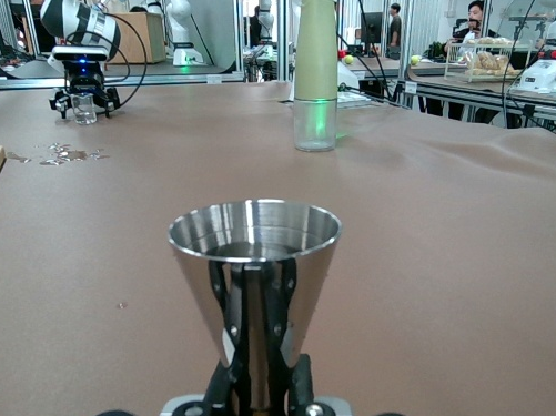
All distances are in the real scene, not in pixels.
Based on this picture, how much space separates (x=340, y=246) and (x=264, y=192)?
0.543 feet

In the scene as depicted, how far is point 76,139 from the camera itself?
82.3 centimetres

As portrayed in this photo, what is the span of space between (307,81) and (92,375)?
21.68 inches

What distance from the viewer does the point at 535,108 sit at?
4.641 feet

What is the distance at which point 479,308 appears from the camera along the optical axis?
0.29 metres

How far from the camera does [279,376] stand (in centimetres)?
11.8

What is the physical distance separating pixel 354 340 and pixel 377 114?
0.86 metres

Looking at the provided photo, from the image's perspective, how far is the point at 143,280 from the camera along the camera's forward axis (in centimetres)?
33.5

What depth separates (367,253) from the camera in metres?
0.37

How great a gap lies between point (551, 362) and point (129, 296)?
0.911 ft

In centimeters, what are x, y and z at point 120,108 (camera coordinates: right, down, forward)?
(-42.9, -27.2, 118.9)

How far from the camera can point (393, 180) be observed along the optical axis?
1.868ft

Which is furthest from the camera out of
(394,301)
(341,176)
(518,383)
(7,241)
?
(341,176)

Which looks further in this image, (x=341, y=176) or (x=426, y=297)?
(x=341, y=176)

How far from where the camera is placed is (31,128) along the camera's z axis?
3.065 feet

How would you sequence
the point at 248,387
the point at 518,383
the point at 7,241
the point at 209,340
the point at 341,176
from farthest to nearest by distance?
the point at 341,176 > the point at 7,241 > the point at 209,340 > the point at 518,383 > the point at 248,387

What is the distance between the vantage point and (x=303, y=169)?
618mm

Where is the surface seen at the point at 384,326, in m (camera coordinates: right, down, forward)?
(0.070, 0.078, 0.277)

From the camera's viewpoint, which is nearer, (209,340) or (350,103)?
(209,340)

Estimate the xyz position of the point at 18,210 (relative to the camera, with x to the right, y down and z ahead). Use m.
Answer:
(-0.283, 0.003, 0.475)

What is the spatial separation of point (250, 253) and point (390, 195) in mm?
405

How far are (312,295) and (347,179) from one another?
1.545 feet

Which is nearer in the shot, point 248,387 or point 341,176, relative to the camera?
point 248,387
